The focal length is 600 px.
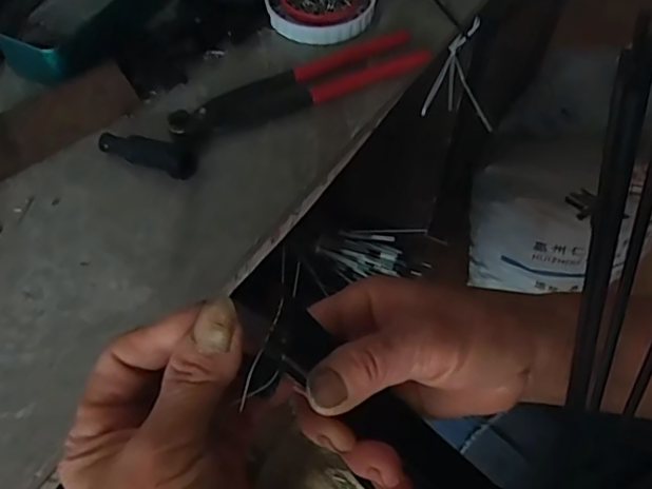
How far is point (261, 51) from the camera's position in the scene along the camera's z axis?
1.592ft

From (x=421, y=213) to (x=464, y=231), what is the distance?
0.113 meters

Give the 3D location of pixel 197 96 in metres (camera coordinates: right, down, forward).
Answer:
(-0.097, -0.112, 0.450)

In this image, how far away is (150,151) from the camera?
1.311ft

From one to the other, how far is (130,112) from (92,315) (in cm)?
16.6

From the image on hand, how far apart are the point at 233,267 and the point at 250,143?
0.327 ft

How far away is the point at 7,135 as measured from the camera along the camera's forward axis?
402 mm

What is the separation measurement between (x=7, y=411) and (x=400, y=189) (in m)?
0.865

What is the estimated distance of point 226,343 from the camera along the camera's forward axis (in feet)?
0.728

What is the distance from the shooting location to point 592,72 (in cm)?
93.0

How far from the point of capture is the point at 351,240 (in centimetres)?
124.3

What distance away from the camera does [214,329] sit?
0.221 m

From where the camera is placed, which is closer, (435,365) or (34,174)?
(435,365)

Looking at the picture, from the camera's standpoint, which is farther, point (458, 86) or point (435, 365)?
point (458, 86)

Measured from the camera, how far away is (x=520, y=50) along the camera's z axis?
1.047m

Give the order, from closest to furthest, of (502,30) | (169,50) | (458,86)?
1. (169,50)
2. (458,86)
3. (502,30)

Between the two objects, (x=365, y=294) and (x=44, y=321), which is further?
(x=44, y=321)

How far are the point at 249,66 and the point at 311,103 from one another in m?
0.077

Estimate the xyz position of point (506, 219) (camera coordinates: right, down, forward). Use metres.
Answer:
(0.310, -0.042, 1.023)

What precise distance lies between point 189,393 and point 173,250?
0.167 metres

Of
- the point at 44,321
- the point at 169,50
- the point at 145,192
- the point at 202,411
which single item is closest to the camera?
the point at 202,411

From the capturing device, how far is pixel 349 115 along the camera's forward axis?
0.433m

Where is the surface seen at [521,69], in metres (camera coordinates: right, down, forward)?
(0.356, -0.320, 1.088)
